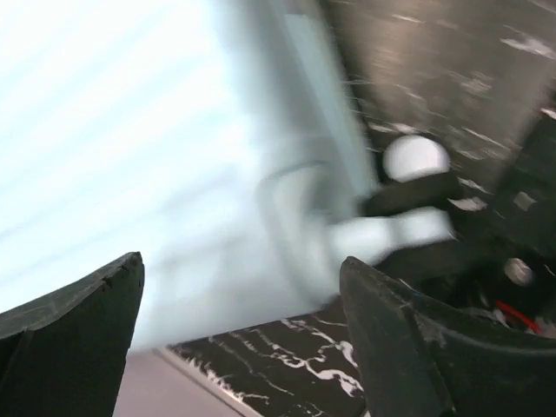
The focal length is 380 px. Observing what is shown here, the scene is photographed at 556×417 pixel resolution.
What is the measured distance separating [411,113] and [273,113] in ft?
0.771

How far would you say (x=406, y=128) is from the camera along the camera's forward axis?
0.379 m

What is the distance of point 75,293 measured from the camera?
0.093 metres

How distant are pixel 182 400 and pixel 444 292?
0.405m

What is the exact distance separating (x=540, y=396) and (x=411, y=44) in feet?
1.200

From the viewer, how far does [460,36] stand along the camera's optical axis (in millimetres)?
347

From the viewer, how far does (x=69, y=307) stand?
85 mm

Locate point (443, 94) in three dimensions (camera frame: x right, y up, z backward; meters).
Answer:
(0.153, 0.106, -0.361)

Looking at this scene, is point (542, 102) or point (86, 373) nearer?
point (86, 373)

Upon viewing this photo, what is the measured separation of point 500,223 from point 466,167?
2.41 inches

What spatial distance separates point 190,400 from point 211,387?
0.042m

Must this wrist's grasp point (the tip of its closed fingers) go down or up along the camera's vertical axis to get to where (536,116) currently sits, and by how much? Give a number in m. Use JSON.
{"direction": "up", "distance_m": 0.098}

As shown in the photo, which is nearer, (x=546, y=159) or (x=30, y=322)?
(x=30, y=322)

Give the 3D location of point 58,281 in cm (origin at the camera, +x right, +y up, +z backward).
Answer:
(-16.0, -5.4, -25.9)

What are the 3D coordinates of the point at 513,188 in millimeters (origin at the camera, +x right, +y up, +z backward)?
(213, 18, -356)

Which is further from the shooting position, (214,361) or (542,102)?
(214,361)

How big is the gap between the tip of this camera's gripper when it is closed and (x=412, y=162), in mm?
282

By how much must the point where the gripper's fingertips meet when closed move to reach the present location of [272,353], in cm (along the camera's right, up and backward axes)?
(0.7, -17.0, -34.1)

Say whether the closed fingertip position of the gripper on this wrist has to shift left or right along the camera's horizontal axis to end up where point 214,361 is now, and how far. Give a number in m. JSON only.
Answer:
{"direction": "left", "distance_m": 0.077}

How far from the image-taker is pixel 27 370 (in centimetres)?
6.8

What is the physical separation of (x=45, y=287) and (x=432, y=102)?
36.9cm

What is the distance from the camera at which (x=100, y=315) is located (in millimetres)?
103

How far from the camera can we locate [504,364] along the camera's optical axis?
0.058 meters

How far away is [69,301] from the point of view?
3.44 inches

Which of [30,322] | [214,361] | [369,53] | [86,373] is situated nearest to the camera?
[30,322]

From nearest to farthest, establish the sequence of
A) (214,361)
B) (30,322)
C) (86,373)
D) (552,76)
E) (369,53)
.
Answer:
(30,322)
(86,373)
(552,76)
(369,53)
(214,361)

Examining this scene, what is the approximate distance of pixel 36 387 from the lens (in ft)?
0.232
